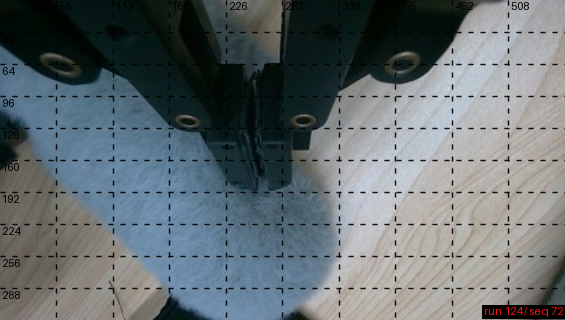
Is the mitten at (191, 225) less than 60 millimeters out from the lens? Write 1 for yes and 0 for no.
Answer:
0
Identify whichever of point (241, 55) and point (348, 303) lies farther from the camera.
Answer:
Point (348, 303).
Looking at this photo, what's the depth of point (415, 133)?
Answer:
I'd estimate 122 millimeters.
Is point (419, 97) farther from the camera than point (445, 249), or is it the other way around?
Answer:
It would be point (445, 249).
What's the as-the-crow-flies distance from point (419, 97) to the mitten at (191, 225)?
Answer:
Around 107 millimeters.
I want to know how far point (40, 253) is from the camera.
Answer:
About 154 millimeters from the camera.
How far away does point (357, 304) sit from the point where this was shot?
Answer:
Its depth is about 155 millimeters.
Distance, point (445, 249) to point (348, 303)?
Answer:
Approximately 57 millimeters.
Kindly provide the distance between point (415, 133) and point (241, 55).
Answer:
Just about 78 millimeters.
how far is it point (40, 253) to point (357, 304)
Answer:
My estimate is 172 millimeters.
